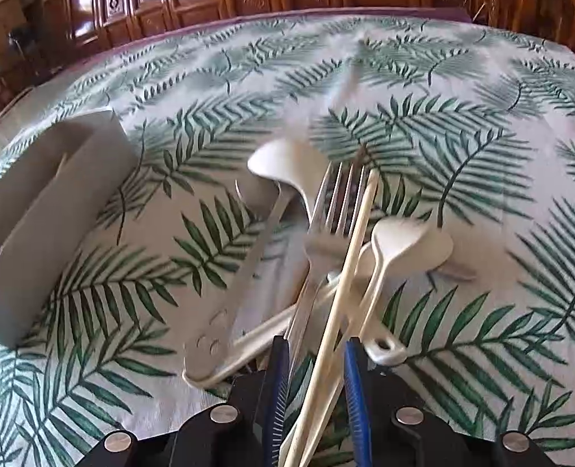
farthest of the spot at pixel (213, 282) and the spot at pixel (414, 147):
the spot at pixel (414, 147)
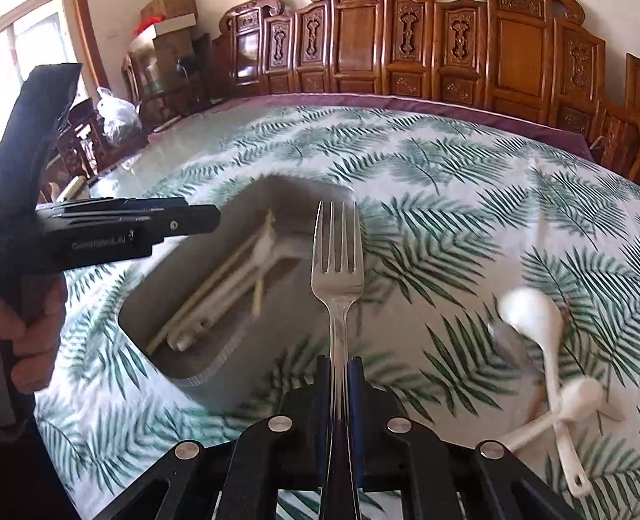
farthest of the spot at pixel (104, 383) and the spot at pixel (145, 124):
the spot at pixel (145, 124)
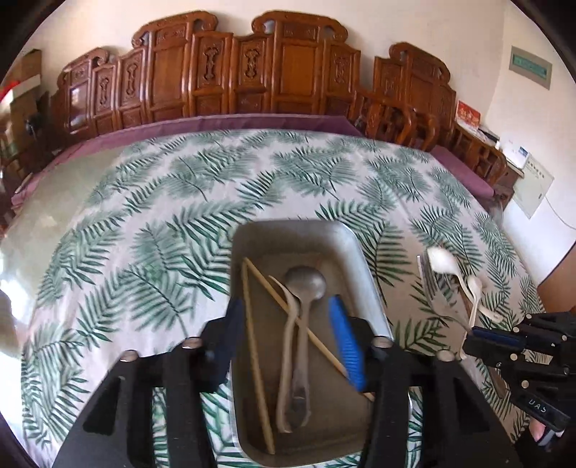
farthest of the spot at pixel (212, 154) and the spot at pixel (336, 388):
the spot at pixel (212, 154)
